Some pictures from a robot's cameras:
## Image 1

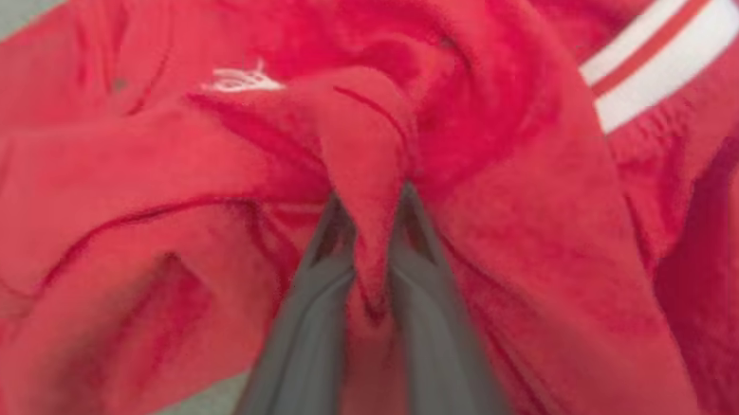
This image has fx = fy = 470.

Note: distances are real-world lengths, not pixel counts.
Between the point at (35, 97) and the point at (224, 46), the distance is 6.4 centimetres.
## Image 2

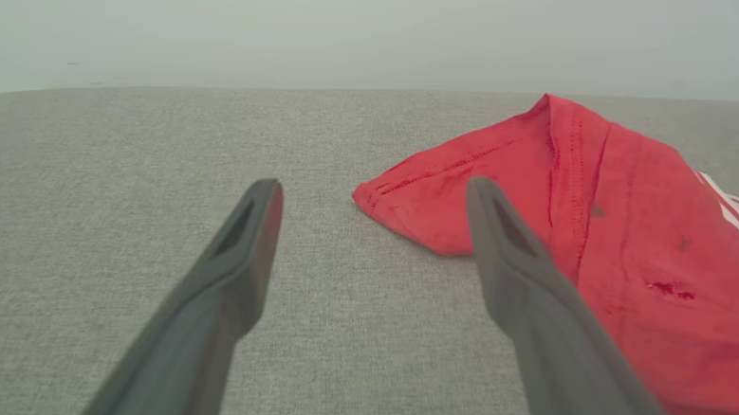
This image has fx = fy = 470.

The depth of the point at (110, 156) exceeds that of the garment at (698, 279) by 13.3 centimetres.
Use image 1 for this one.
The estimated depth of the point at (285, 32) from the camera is 13.6 centimetres.
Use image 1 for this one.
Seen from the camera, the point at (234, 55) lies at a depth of 14.0 centimetres.
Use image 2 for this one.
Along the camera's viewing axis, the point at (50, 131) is 36.1 centimetres out.
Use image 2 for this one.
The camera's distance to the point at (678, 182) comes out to 22.4 centimetres.
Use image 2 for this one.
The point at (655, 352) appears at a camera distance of 18.5 centimetres.
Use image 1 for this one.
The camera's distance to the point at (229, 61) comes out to 14.0 centimetres.
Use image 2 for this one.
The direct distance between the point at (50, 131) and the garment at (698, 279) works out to 43.4 centimetres.
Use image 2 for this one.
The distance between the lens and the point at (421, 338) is 22.4 centimetres.
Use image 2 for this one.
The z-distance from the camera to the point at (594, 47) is 59.3 centimetres.
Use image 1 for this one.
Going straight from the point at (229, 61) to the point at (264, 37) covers 1.3 centimetres.
